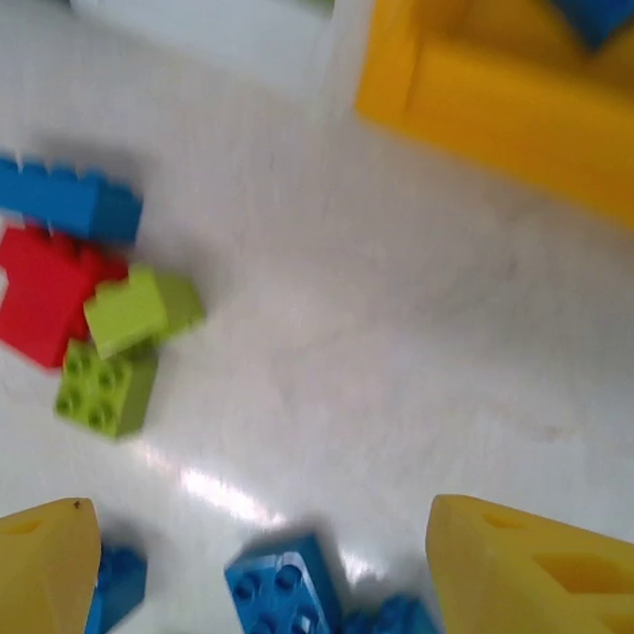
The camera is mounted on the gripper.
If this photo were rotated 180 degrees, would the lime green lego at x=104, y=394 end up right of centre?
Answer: Yes.
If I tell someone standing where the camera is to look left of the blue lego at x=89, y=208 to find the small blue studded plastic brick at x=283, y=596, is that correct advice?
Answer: No.
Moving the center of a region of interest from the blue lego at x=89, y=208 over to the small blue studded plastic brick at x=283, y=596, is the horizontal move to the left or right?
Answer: Right.
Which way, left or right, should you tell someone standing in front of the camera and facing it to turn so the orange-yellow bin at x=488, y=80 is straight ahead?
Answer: Left.
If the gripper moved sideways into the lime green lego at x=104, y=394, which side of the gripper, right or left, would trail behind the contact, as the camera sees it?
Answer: Right.
